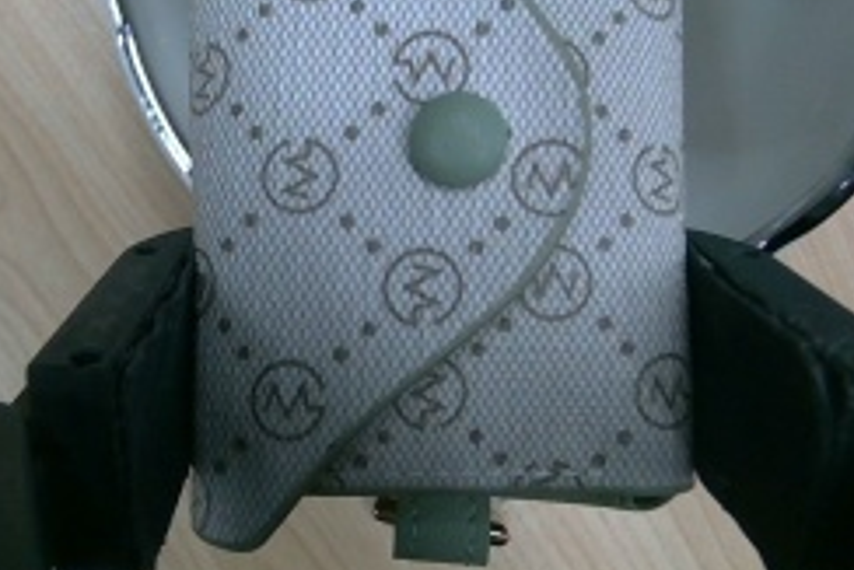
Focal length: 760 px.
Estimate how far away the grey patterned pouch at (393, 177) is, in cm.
8.3
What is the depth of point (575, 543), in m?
0.23
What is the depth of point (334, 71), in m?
0.08
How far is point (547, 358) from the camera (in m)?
0.08
